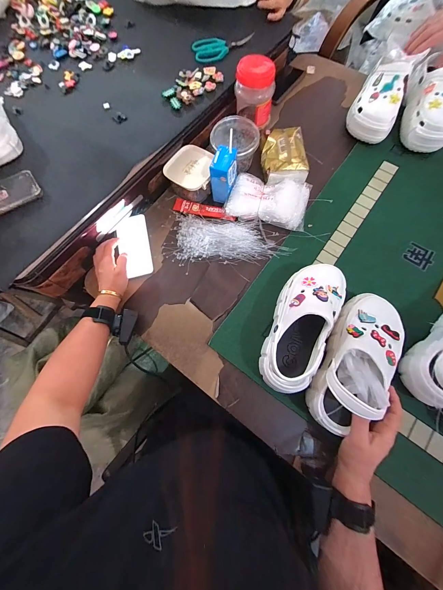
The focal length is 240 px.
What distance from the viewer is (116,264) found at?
0.498m

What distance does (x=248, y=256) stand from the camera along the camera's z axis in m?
0.549

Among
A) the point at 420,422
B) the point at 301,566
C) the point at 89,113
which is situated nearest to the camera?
the point at 301,566

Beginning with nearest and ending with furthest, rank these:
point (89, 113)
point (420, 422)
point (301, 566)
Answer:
point (301, 566)
point (420, 422)
point (89, 113)

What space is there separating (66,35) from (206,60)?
37.4cm

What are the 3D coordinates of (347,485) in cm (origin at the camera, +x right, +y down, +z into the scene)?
(19.1, 28.7, 36.4)

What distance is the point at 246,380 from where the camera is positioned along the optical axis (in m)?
0.469

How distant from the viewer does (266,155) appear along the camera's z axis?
0.593 meters

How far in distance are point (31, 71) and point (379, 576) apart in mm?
1202

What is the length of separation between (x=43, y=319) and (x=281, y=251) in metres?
1.056

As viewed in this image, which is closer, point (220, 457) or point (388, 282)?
point (220, 457)

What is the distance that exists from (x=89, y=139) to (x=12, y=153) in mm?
156

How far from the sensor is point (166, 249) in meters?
0.569

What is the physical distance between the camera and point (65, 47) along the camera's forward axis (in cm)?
61.7

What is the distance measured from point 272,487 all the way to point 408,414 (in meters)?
0.280

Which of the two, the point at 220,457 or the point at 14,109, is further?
the point at 14,109

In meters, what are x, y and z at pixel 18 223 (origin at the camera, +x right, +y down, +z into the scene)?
(-0.392, -0.138, 0.465)

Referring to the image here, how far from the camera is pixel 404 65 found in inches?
21.55

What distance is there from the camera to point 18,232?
0.461 m

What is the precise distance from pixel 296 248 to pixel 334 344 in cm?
23.3

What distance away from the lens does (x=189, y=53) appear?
1.984 feet

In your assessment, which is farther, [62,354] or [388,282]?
[388,282]

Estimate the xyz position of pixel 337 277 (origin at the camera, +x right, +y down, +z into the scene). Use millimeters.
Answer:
(215, -33, 447)
